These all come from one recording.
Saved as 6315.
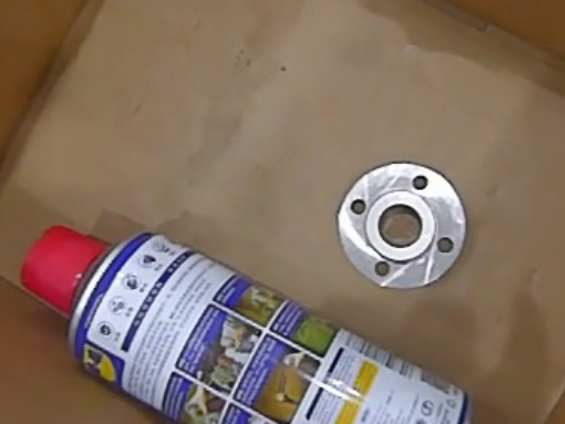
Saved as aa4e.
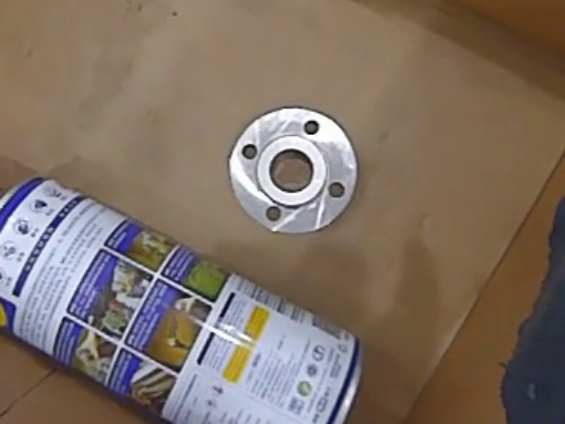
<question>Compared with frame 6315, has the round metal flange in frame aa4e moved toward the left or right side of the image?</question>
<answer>left</answer>
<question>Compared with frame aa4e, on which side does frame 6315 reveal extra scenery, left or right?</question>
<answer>left</answer>
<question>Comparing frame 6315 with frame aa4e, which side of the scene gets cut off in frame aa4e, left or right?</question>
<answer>left</answer>
